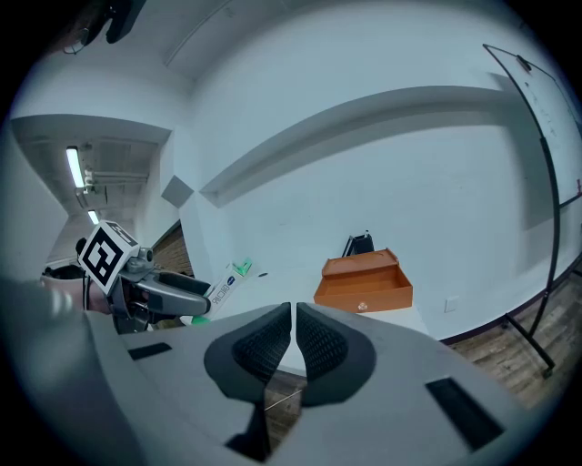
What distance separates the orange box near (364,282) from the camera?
around 44.1 centimetres
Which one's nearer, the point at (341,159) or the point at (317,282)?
the point at (317,282)
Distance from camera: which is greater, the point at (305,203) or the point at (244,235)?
the point at (244,235)
